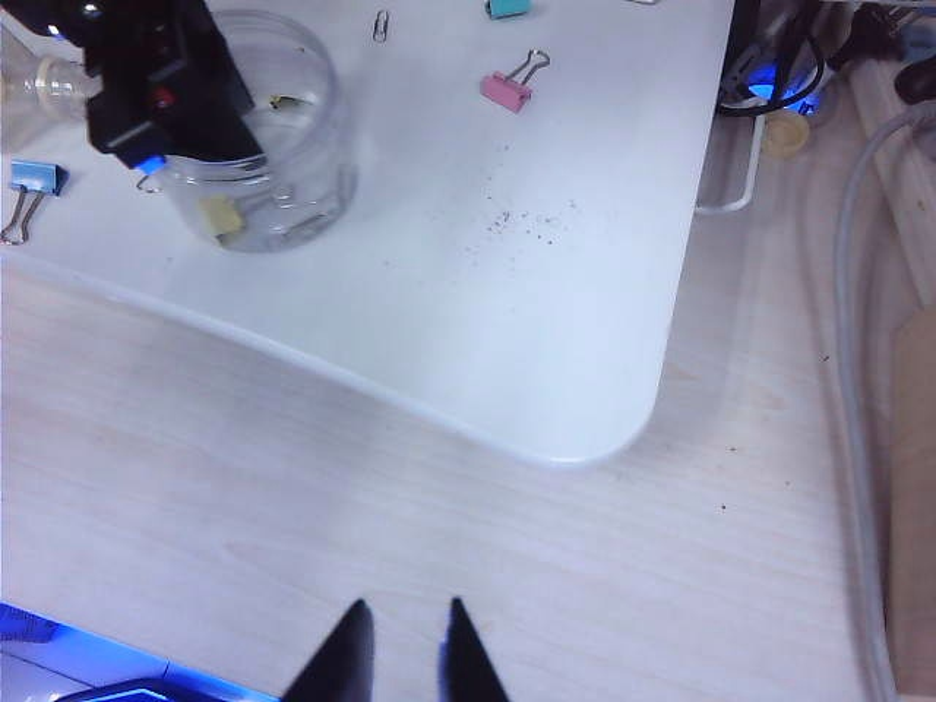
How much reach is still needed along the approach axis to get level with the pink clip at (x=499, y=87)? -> about 34.6 cm
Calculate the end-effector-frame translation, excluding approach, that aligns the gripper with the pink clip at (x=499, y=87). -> 1.5 cm right and 0.9 cm up
